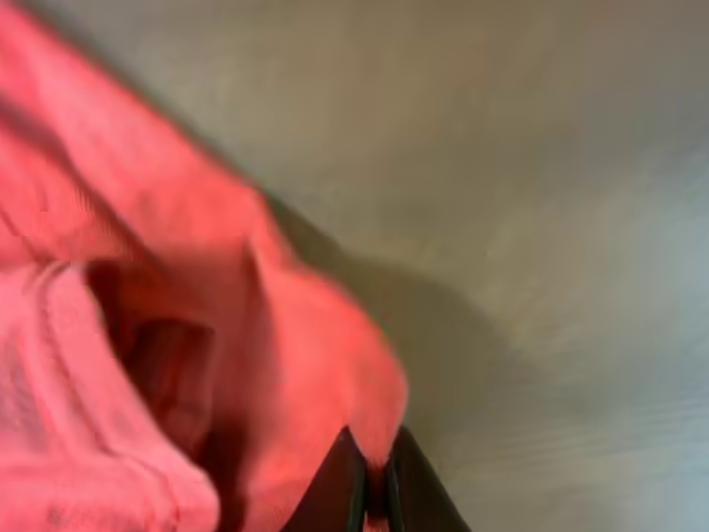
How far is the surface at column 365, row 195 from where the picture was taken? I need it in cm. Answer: 11.7
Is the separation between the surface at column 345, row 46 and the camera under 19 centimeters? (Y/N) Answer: Y
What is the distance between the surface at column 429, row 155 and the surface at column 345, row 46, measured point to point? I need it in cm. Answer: 3.2
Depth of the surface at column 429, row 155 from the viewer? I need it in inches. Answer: 4.5
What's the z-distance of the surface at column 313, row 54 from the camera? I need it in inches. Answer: 4.6
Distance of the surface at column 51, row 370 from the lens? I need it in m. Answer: 0.109
